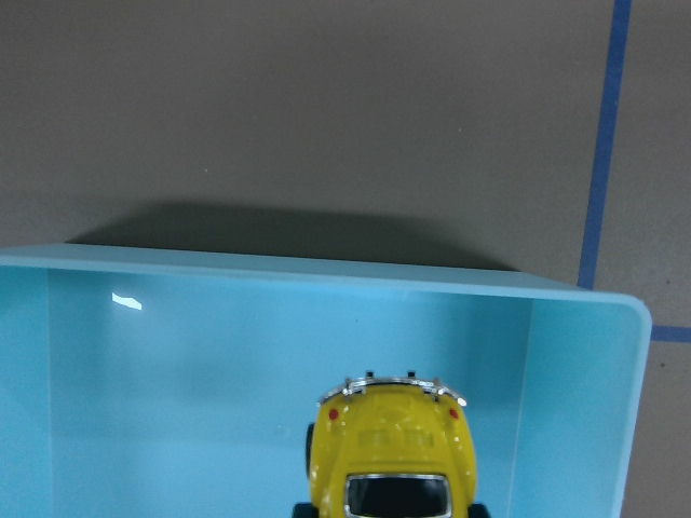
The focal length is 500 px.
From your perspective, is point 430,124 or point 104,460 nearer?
point 430,124

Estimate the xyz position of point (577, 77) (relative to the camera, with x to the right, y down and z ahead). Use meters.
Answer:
(0.136, -0.105, 0.290)

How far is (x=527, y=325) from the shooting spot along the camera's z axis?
0.310 metres

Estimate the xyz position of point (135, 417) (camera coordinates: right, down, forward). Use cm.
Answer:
(-13.1, 10.0, 31.4)

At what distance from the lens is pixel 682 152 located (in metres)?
0.297

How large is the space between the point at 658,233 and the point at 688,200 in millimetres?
26

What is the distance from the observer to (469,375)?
0.314 m

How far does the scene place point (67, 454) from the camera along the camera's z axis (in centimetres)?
31.6

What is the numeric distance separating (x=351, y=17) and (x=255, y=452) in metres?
0.270

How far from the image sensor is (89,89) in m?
0.289

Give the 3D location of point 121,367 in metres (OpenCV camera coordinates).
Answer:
(-0.138, 0.068, 0.310)

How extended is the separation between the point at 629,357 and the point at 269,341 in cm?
19.3

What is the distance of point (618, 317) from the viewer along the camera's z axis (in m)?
0.224

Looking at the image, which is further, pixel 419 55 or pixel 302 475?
pixel 302 475

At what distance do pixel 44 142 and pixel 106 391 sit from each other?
154mm

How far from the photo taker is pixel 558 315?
0.922 feet

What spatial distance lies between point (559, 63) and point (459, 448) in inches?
9.37

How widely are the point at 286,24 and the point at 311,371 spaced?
0.206 metres

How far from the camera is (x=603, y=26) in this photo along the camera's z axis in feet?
0.940

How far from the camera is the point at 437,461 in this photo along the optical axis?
0.143m

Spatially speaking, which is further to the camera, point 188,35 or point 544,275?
point 544,275
